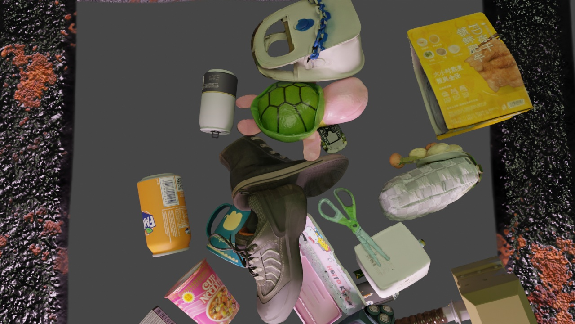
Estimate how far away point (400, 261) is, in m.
0.71
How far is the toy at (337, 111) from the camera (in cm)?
73.7
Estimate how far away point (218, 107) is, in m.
0.75
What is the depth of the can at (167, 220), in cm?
75.7
